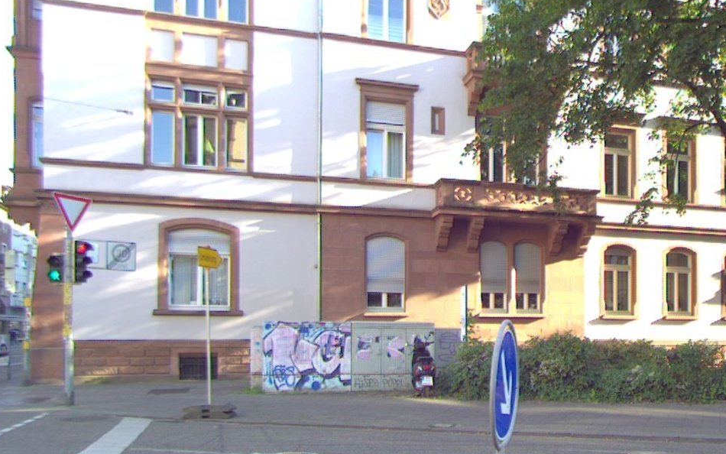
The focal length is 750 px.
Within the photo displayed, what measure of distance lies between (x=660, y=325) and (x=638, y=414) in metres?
13.4

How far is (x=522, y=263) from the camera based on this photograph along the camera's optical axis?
2378cm

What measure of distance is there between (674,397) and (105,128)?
642 inches

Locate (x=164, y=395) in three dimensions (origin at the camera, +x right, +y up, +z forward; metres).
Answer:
(-4.13, -3.48, 16.89)

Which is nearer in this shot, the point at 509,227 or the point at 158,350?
the point at 158,350

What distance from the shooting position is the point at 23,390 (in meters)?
18.2

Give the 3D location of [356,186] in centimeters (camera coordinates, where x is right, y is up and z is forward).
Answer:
(-12, 111, 2303)

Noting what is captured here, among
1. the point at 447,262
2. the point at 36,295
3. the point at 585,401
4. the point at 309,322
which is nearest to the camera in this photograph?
the point at 585,401

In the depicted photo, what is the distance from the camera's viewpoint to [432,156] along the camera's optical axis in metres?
23.5

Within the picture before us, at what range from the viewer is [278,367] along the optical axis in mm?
17885

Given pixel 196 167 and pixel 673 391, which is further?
pixel 196 167

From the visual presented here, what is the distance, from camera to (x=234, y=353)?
22011 mm

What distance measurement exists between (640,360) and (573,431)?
5.53 m

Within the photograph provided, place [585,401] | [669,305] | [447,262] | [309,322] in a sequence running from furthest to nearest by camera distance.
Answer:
[669,305] → [447,262] → [309,322] → [585,401]

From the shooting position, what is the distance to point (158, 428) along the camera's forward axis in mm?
12069

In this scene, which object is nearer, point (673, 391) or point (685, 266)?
point (673, 391)

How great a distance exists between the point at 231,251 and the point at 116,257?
206 inches

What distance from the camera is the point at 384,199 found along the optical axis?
23093 mm

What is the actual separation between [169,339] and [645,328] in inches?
585

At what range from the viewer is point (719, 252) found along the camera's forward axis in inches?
987

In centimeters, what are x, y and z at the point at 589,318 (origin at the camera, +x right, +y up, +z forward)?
(744, -284, 2390)

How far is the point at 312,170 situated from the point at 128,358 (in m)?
7.04

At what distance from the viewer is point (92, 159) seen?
22136 millimetres
